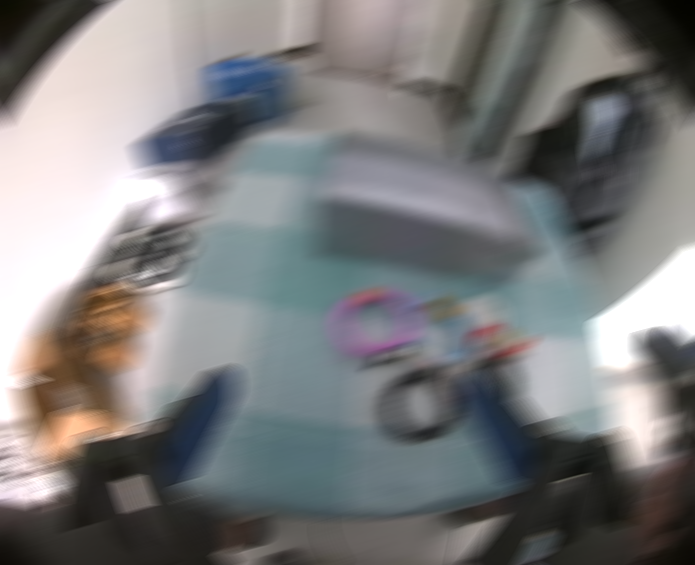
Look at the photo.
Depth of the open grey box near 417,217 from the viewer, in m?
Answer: 0.166
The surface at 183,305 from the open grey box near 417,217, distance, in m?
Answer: 0.181
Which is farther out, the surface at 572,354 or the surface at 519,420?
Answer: surface at 572,354
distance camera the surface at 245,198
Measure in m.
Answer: 0.234
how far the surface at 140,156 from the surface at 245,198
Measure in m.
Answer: 0.806
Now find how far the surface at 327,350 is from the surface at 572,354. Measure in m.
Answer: 0.246
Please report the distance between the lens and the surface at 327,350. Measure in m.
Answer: 0.180
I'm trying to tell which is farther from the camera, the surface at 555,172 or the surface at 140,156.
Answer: surface at 140,156
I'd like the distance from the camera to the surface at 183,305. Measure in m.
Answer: 0.177
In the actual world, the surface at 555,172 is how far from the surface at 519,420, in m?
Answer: 0.477
